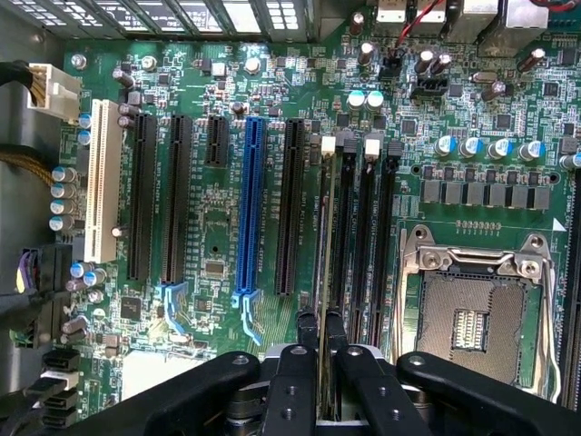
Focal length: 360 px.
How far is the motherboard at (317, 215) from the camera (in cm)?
18.7
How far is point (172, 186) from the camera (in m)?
0.189
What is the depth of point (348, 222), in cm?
18.2
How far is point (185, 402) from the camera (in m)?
0.083
